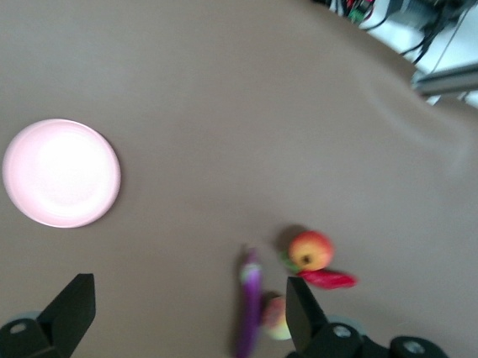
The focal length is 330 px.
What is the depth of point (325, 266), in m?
0.630
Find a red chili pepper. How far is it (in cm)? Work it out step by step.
Position in the image: (325, 279)
Endpoints: (297, 273), (355, 284)
Span in the image = sqrt((355 - 297)**2 + (284 - 273)**2) = 59 px
Physical span ~ 12.4 cm
Distance from the camera = focal length * physical span / span in the image = 330 * 12.4 / 59 = 69.4 cm
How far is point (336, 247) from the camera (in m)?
0.692
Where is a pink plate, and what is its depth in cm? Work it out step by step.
Position in the image: (61, 171)
Endpoints: (2, 173), (119, 173)
Span in the image = 119 - 2 = 117 px
Physical span ~ 20.4 cm
Distance from the camera = focal length * physical span / span in the image = 330 * 20.4 / 117 = 57.5 cm
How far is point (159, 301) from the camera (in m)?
0.662
